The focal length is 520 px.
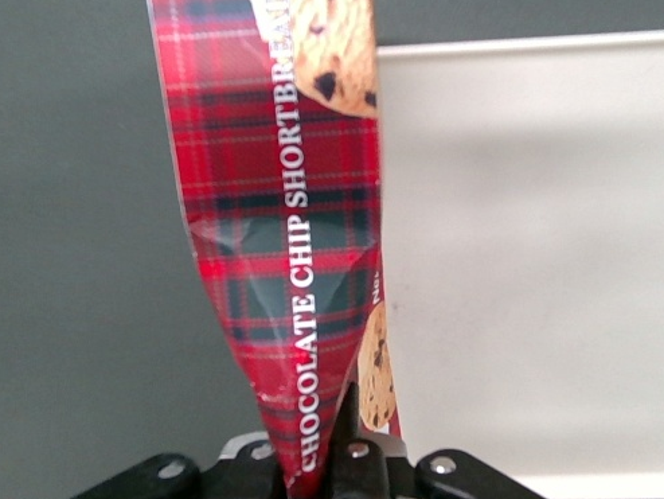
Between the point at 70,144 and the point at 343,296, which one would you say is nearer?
the point at 343,296

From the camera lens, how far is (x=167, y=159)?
265 millimetres

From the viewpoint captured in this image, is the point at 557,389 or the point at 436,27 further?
the point at 557,389

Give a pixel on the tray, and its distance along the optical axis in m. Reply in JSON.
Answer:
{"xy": [581, 256], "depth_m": 0.268}

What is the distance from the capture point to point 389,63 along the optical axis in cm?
23.7

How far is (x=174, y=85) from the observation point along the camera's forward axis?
99 millimetres

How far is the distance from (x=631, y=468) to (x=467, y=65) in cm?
26.4

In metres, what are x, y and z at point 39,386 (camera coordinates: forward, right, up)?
(0.325, -0.177, -0.083)

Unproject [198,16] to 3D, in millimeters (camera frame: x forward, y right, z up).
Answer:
(96, -25, 43)

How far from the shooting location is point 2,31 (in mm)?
246

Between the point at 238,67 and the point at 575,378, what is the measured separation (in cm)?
27.3

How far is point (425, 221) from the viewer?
26.6 centimetres

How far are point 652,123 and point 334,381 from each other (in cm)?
21.7

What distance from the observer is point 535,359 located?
291mm

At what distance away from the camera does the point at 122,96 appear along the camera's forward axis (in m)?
0.254

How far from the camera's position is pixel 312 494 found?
0.116 metres

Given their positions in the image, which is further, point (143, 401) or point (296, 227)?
point (143, 401)

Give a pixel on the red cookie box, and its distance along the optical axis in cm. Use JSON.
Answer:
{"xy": [278, 203], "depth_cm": 10.3}

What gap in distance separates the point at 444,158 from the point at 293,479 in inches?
7.03
